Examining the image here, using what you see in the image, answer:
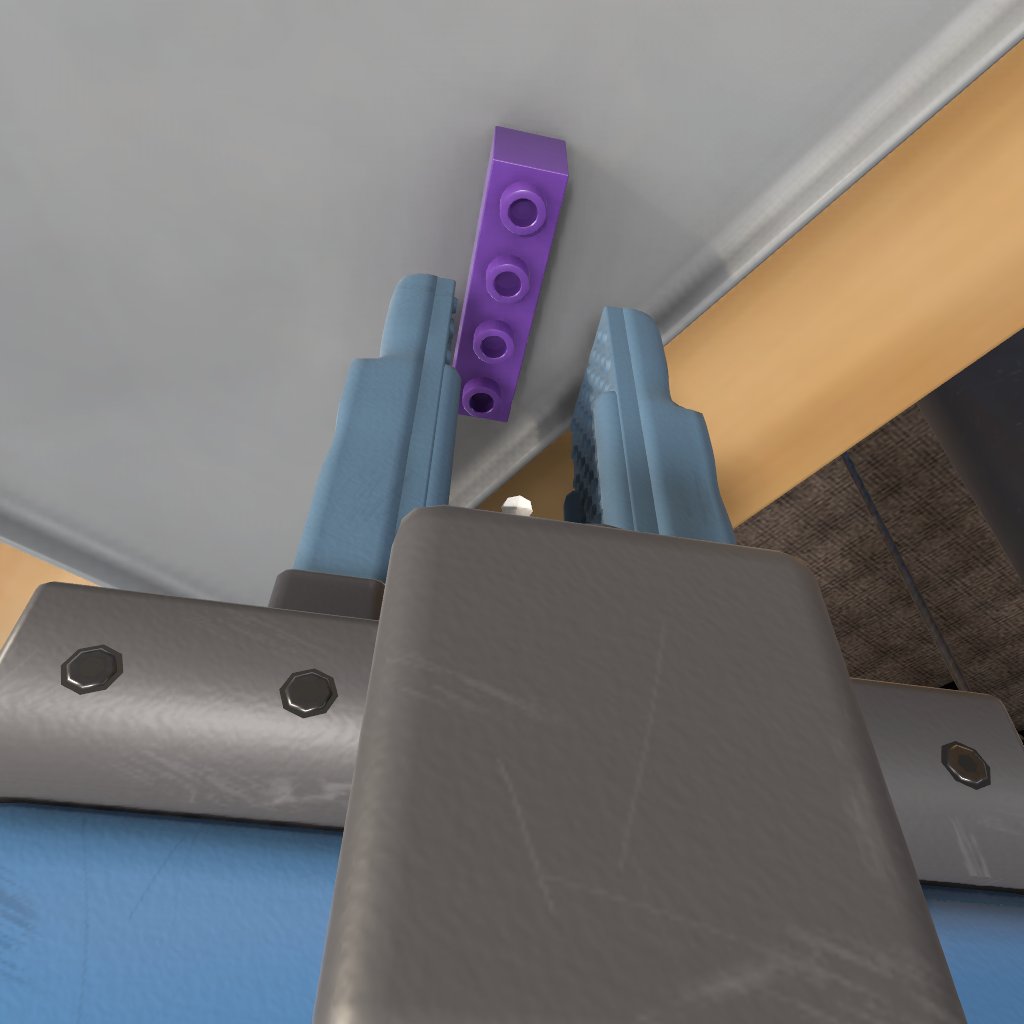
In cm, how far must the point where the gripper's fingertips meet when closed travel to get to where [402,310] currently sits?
3.0

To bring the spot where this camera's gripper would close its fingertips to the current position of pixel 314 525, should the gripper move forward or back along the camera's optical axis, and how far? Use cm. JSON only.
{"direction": "back", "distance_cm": 6.0}

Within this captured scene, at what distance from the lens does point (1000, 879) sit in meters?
0.07

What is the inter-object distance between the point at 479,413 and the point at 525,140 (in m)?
0.06

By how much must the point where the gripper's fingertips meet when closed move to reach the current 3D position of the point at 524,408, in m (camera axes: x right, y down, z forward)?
(0.002, 0.001, 0.069)

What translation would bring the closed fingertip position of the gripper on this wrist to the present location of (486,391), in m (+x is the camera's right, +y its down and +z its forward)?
(-0.007, 0.002, 0.036)

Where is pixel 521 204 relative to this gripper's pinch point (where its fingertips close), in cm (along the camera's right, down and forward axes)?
(0.1, -3.2, 0.9)

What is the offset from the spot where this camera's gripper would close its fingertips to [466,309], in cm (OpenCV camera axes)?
(-1.1, -1.5, 2.6)

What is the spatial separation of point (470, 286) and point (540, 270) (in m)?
0.02

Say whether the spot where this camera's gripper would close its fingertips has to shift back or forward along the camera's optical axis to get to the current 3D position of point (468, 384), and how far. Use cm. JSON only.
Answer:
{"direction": "forward", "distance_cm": 3.8}

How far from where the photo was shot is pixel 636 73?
165 mm

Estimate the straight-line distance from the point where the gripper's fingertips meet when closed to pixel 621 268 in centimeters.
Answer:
5.5

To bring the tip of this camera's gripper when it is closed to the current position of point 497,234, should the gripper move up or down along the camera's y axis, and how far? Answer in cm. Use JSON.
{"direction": "up", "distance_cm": 2.8}

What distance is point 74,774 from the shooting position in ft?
0.20

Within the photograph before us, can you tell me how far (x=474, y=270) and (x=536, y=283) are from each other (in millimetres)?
14

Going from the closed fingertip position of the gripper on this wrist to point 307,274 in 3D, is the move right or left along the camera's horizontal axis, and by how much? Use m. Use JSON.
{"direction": "left", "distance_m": 0.051}

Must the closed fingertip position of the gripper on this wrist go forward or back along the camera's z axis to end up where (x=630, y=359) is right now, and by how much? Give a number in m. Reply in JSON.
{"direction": "back", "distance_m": 0.020}

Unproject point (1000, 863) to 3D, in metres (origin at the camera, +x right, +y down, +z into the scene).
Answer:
(0.042, 0.030, 0.069)

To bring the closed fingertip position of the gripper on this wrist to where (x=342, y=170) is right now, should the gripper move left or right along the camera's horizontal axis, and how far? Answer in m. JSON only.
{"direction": "left", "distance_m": 0.039}

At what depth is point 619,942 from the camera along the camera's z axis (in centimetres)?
3.8
